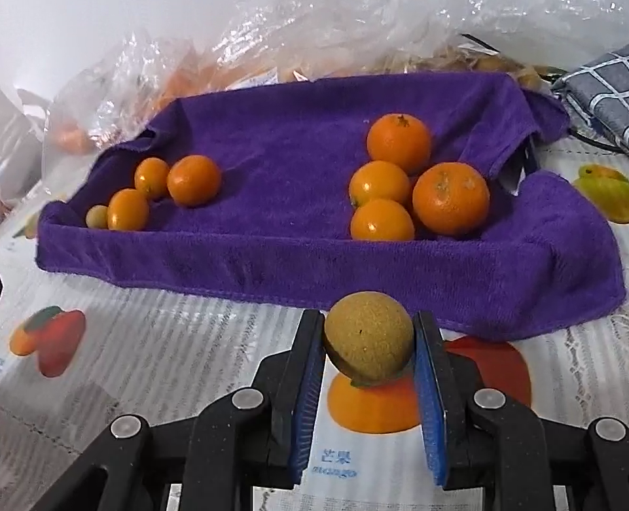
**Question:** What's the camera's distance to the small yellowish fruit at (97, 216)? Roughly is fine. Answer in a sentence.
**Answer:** The depth at the small yellowish fruit at (97, 216) is 275mm.

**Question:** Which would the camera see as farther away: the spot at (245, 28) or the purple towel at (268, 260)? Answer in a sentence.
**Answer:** Comparing the spot at (245, 28) with the purple towel at (268, 260), the object at greater depth is the spot at (245, 28).

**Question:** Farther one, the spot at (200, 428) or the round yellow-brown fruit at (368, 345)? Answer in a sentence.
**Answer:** Measured from the camera, the farther of the spot at (200, 428) and the round yellow-brown fruit at (368, 345) is the round yellow-brown fruit at (368, 345).

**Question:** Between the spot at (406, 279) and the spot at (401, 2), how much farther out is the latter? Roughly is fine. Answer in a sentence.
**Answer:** The depth offset of the spot at (401, 2) relative to the spot at (406, 279) is 151mm.

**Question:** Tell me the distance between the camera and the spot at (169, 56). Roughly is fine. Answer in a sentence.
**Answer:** Looking through the camera, the spot at (169, 56) is about 403mm away.

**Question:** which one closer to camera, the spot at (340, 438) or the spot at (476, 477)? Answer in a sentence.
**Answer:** In the depth comparison of the spot at (340, 438) and the spot at (476, 477), the closer one is the spot at (476, 477).

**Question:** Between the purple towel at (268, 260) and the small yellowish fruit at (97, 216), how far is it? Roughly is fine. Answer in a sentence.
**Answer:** The straight-line distance between the small yellowish fruit at (97, 216) and the purple towel at (268, 260) is 169mm.

